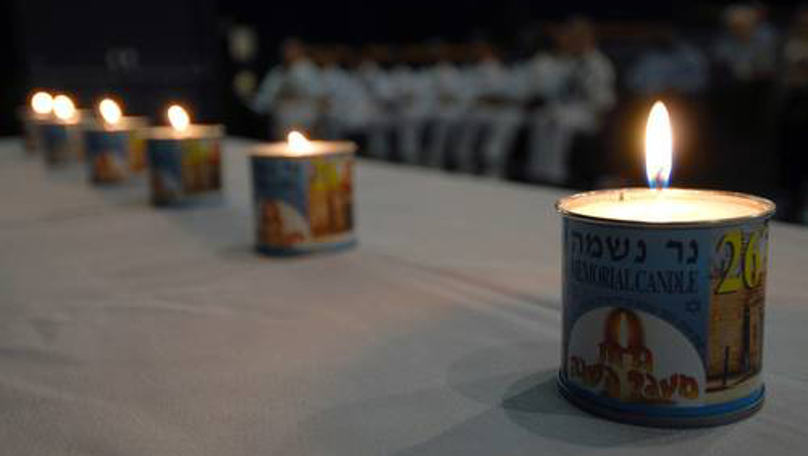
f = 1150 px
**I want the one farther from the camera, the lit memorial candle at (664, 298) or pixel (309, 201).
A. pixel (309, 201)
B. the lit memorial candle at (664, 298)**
A

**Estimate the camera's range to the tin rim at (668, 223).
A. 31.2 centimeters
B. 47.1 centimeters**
A

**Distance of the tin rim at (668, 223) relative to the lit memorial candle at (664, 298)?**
2.1 centimeters

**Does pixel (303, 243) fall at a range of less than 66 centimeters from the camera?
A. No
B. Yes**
B

